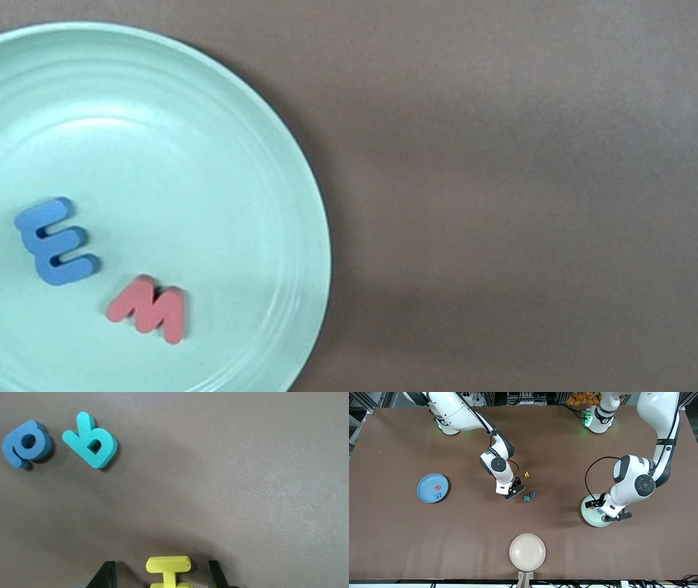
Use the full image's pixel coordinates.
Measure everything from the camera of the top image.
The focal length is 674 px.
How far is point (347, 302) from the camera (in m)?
0.323
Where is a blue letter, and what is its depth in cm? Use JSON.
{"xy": [58, 241], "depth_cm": 29.7}
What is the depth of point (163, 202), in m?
0.302
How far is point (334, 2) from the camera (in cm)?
29.2
